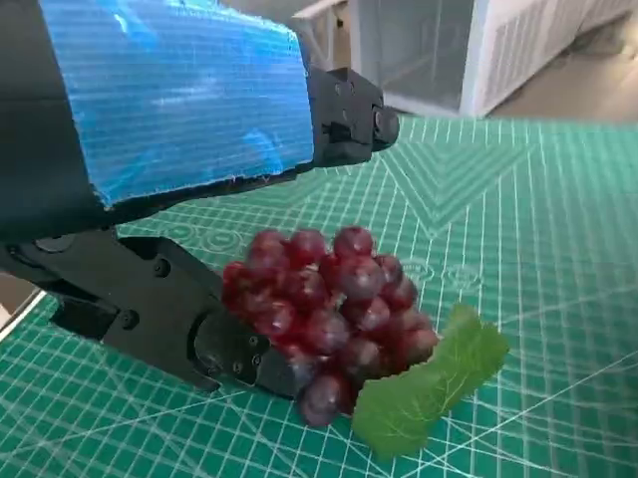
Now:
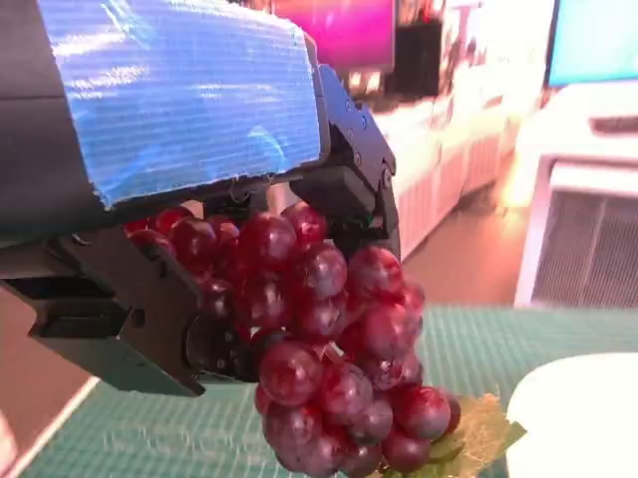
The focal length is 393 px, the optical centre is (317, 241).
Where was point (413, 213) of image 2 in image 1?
[512, 53]
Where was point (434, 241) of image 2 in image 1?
[532, 90]
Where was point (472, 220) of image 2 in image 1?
[586, 64]
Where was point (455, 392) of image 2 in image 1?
[564, 215]
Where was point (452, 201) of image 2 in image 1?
[565, 39]
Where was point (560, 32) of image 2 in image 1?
out of view
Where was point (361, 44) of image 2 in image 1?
out of view
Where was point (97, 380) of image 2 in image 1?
hidden
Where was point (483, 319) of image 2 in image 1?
[615, 137]
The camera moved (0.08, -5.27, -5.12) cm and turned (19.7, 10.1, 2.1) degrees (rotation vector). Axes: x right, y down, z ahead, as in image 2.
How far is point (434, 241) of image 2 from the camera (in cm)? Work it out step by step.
Same point in image 1: (532, 90)
Lens distortion: small
Corrected for the turn = (532, 90) rotated by (-19.7, -10.1, -2.1) degrees = (436, 232)
Parallax in y = 232 - 241 = -9 px, too small to triangulate
Estimated depth ~ 202.2 cm
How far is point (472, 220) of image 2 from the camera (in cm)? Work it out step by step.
Same point in image 1: (586, 64)
Lens distortion: small
Corrected for the turn = (586, 64) rotated by (-19.7, -10.1, -2.1) degrees = (474, 212)
Parallax in y = 212 - 220 = -8 px, too small to triangulate
Estimated depth ~ 224.1 cm
